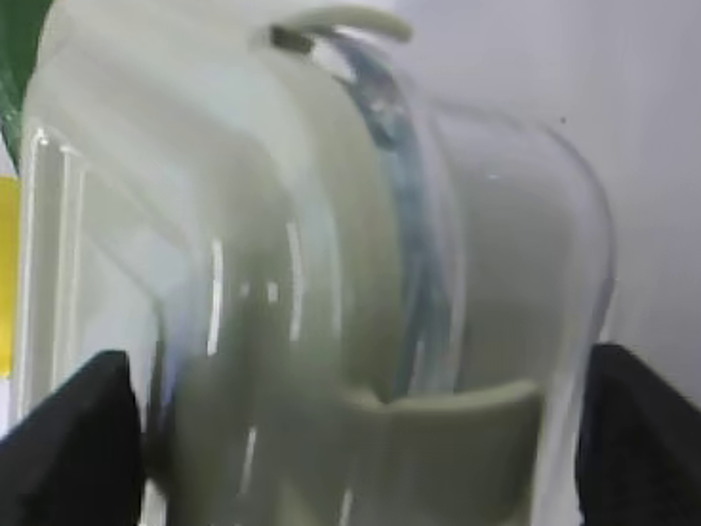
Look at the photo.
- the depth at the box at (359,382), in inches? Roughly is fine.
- 4 inches.
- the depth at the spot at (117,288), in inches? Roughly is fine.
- 5 inches.
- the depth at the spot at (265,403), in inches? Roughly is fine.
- 4 inches.
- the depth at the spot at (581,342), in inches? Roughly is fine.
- 5 inches.
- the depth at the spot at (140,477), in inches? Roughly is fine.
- 5 inches.
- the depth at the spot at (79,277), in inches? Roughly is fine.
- 5 inches.
